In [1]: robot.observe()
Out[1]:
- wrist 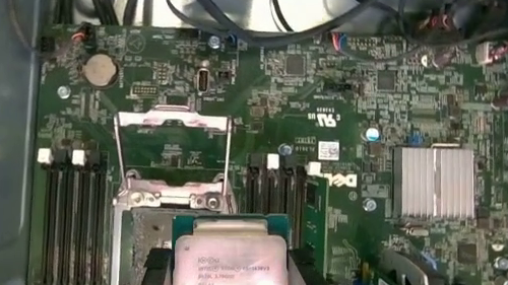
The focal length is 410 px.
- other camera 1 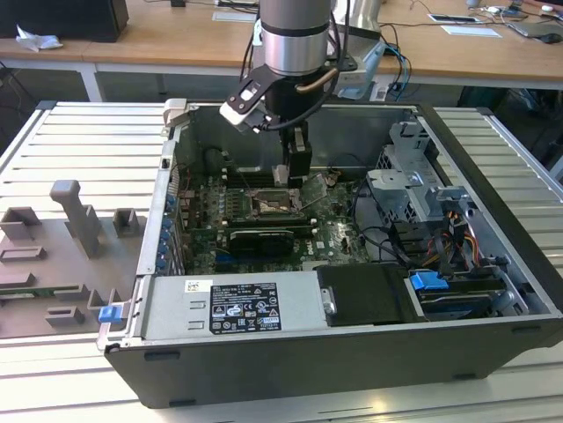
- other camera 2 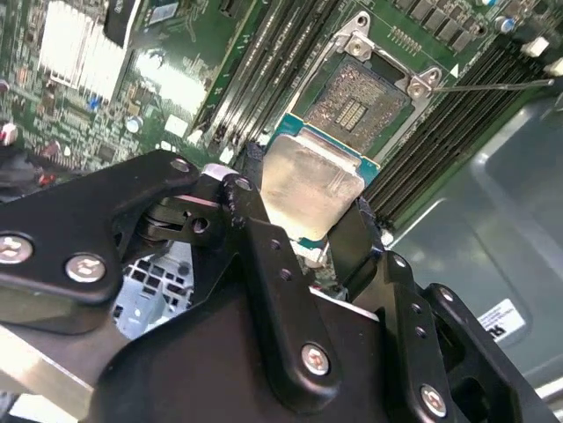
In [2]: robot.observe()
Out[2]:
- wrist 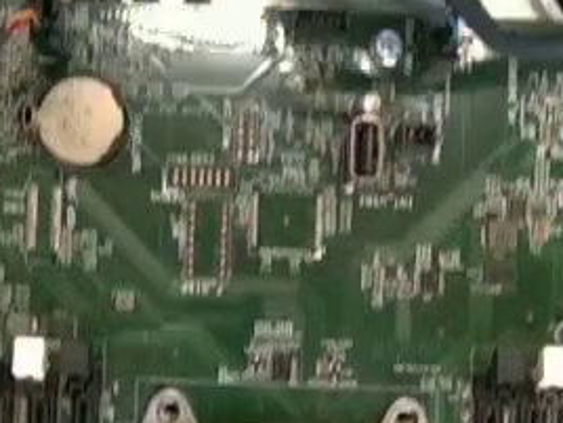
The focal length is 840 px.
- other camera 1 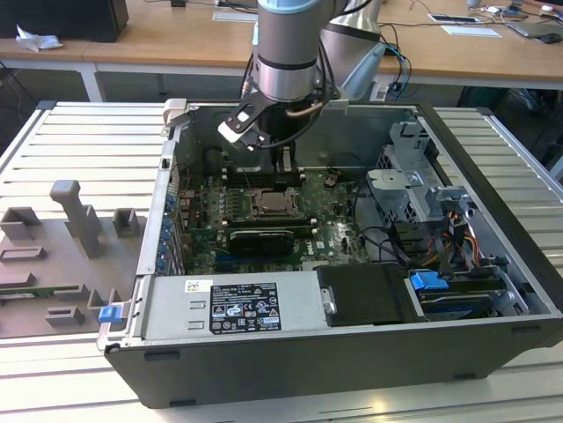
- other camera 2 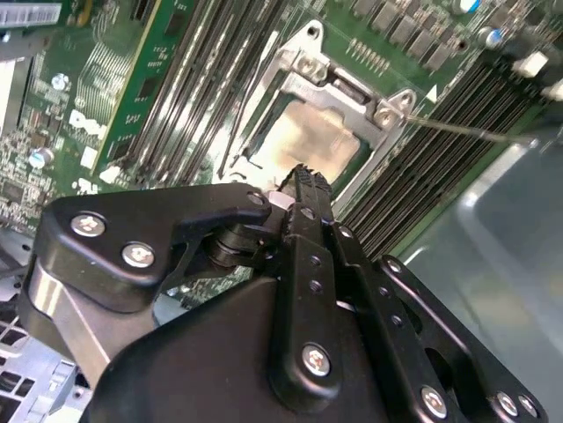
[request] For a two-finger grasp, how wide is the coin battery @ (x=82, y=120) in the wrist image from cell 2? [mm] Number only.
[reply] 22
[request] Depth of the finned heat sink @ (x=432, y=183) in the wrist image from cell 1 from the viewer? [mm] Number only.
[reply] 240
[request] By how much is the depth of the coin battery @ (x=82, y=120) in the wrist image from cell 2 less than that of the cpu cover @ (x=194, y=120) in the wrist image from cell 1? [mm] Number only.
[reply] 40
